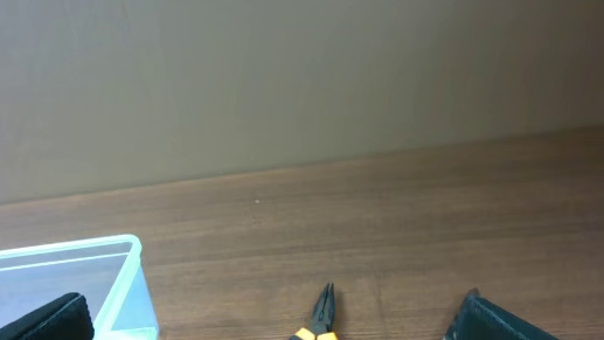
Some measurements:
how much further back is the spot at 143,48 compared to the spot at 263,334
Answer in cm.
Answer:
22.4
What's the distance from my viewpoint to the spot at 98,108? Answer in cm.
Answer:
58.4
Which is closer to where the photo was taken from, the spot at 13,97 or the spot at 353,309?
Answer:
spot at 353,309
How far is the spot at 319,224 from where the picture was taken? Answer in cm.
Answer:
47.3
Please tell me the depth of the spot at 546,159 as seen from the camera. Answer in cm.
Answer:
56.1
